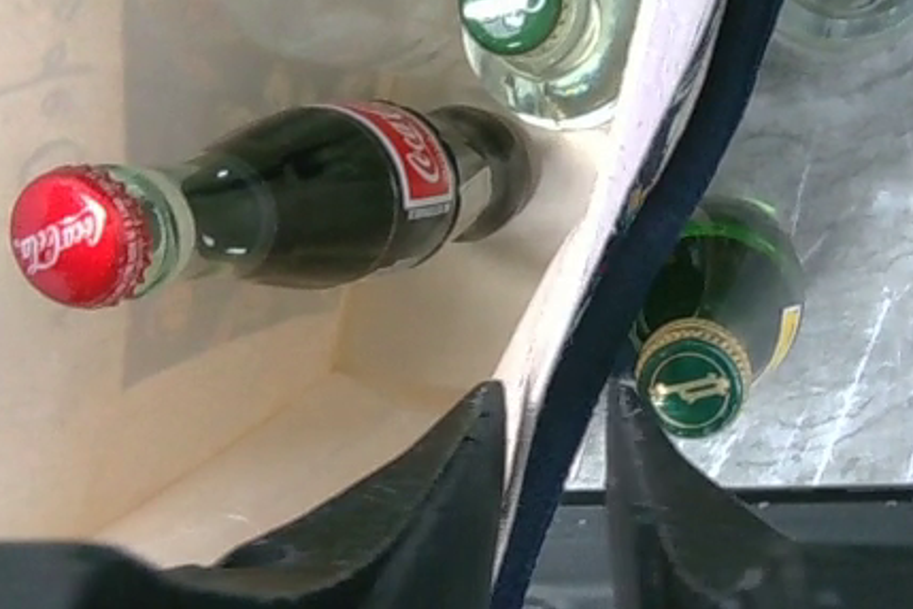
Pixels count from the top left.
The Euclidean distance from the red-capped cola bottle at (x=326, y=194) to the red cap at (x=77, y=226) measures 8 centimeters.
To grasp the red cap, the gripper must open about 3 centimeters.
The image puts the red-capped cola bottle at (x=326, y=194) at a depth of 23 centimeters.
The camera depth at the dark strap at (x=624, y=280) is 14 centimeters.
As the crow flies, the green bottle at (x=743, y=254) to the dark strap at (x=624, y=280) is 14 centimeters.
